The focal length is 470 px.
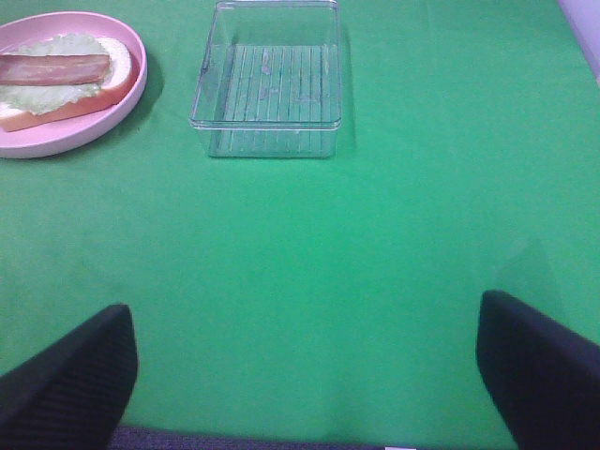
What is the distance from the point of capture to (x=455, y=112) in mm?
473

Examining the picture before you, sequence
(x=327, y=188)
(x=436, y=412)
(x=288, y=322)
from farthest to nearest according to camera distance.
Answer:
(x=327, y=188) → (x=288, y=322) → (x=436, y=412)

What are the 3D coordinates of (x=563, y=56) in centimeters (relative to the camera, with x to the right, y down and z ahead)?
(29.1, -16.8, 52.3)

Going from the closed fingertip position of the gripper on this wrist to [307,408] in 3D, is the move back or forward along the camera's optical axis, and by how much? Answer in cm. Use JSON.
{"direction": "forward", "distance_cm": 19.4}

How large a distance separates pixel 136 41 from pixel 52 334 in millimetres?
311

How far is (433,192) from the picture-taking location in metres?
0.416

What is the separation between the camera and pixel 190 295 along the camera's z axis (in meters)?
0.362

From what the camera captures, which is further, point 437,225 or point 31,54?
point 31,54

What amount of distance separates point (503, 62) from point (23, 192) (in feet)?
1.641

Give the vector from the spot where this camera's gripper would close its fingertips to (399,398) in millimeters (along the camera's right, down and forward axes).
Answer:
(67, 96, 197)

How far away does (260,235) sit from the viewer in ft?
1.287

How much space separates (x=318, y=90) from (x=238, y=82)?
0.284ft

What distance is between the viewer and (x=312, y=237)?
1.281 feet

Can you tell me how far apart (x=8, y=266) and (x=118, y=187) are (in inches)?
4.17

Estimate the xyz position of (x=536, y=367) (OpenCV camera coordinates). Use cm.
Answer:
(4.7, 3.2, 9.4)

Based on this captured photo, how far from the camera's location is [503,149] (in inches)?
17.48

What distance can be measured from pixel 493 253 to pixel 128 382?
12.96 inches

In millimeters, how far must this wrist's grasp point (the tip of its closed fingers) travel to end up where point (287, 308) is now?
238

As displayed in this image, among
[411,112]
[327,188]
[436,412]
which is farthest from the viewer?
[411,112]

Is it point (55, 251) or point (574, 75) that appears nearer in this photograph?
point (55, 251)

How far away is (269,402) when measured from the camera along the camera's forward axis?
31.7 cm

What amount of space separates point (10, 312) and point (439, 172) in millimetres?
369

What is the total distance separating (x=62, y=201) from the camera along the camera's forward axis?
16.38 inches

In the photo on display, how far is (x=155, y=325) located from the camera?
1.144 ft

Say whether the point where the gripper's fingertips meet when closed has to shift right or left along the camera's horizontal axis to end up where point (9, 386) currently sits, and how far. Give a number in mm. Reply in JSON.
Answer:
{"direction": "left", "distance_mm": 50}

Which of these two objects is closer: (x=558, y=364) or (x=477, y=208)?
(x=558, y=364)

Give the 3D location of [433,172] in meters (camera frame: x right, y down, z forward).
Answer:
(0.122, -0.033, 0.429)
